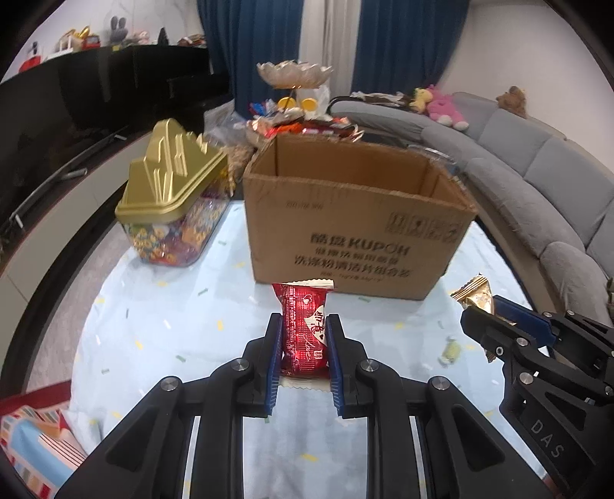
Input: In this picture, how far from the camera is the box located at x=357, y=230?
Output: From the lens, the box located at x=357, y=230 is about 224 mm away.
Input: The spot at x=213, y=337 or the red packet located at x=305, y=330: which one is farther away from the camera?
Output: Between the red packet located at x=305, y=330 and the spot at x=213, y=337, the one that lies farther from the camera is the spot at x=213, y=337.
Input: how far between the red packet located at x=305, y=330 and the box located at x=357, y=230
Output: Between the red packet located at x=305, y=330 and the box located at x=357, y=230, the distance is 140 mm.
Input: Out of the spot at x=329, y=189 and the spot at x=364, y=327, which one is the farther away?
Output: For the spot at x=329, y=189 versus the spot at x=364, y=327, the deeper object is the spot at x=364, y=327.
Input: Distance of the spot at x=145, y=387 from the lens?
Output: In this image, the depth of the spot at x=145, y=387 is roughly 188 mm.
